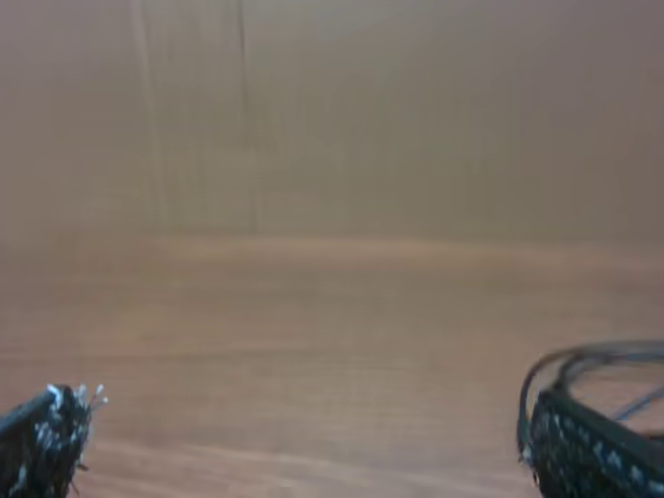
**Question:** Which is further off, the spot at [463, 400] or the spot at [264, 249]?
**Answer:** spot at [264, 249]

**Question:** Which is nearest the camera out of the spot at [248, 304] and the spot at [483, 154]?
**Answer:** spot at [248, 304]

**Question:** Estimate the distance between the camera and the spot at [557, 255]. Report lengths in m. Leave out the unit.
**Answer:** 0.578

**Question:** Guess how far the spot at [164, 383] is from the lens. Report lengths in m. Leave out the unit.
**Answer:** 0.372

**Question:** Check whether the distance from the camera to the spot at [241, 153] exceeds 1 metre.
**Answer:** nope

